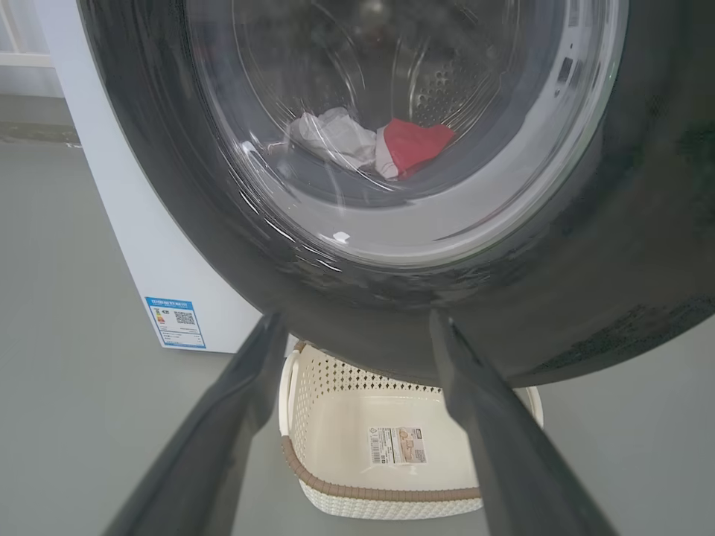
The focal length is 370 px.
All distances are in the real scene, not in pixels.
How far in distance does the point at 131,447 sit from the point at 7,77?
1285 millimetres

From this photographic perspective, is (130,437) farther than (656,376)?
No

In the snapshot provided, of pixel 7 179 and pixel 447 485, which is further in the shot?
pixel 7 179

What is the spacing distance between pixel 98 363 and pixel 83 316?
11.9 centimetres

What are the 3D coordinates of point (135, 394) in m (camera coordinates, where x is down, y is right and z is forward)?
(0.197, -0.344, 0.551)

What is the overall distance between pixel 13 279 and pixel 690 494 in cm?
125.9

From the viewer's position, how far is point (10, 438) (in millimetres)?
472

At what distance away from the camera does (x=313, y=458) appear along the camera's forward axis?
20.09 inches

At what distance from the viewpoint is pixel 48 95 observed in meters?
1.150

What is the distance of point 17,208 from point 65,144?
34.7 cm

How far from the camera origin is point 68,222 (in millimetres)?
836

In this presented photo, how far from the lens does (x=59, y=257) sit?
746 mm

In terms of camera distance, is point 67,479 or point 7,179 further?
point 7,179

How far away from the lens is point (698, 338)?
855 mm

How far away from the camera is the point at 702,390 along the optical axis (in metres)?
0.725

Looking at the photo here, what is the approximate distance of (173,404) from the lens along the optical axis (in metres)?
0.549

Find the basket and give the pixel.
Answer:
[360, 490]

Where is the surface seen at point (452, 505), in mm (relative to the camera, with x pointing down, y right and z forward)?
(252, 101, 370)
